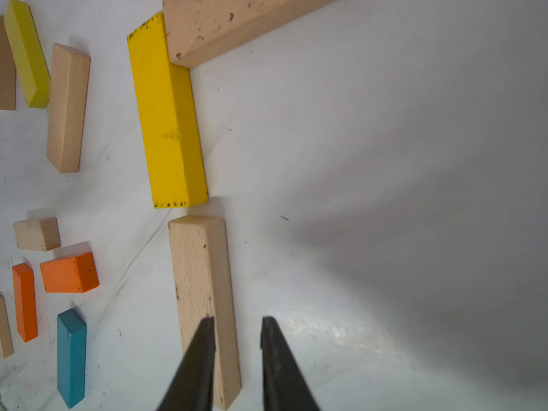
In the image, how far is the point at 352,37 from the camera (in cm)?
9.4

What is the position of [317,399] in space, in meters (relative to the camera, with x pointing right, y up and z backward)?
(0.018, -0.079, -0.129)

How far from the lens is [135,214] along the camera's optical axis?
17.3 centimetres

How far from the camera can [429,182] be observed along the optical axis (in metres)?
0.09

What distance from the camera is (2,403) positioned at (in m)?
0.49

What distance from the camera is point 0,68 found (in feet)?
0.75

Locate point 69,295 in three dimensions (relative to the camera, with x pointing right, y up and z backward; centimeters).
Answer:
(-20.2, -8.3, -24.7)

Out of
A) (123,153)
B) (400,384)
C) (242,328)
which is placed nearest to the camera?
(400,384)

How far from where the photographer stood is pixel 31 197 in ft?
0.87

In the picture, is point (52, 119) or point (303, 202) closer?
point (303, 202)

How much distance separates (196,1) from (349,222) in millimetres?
104

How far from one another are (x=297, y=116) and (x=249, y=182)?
1.39 inches

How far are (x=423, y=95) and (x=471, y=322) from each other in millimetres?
67

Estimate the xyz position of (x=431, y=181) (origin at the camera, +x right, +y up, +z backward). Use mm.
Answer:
(49, 8, -93)

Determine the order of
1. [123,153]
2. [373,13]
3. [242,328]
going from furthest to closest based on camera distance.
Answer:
[123,153] → [242,328] → [373,13]

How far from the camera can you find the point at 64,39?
18.2cm

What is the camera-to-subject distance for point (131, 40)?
0.13 metres

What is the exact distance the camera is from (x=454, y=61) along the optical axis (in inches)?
3.31

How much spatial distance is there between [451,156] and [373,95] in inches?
1.15

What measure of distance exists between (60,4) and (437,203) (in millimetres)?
276

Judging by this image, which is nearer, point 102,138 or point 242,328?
point 242,328

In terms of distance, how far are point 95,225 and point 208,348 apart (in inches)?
6.83
